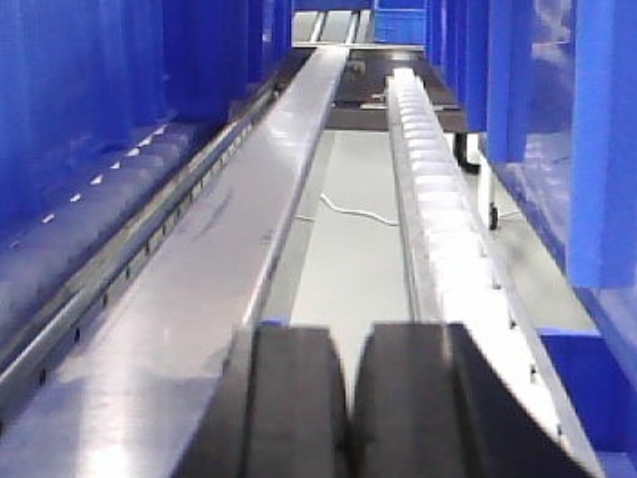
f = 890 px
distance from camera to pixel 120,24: 0.474 meters
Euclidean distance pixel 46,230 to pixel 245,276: 0.094 meters
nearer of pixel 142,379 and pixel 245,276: Pixel 142,379
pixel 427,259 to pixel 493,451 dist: 0.312 meters
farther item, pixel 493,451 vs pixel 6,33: Pixel 6,33
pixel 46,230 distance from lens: 0.368 meters
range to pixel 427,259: 0.393 meters
